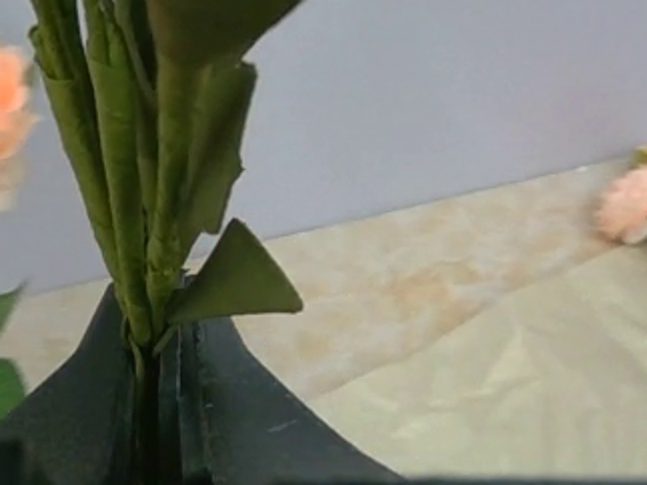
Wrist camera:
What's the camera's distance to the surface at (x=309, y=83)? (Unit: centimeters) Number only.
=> 65.5
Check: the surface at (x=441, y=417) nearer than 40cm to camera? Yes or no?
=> no
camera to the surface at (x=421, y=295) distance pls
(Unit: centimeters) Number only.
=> 72.2
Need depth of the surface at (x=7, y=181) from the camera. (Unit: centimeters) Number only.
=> 21.3
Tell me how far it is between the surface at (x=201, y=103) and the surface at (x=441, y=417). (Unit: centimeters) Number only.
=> 58.8
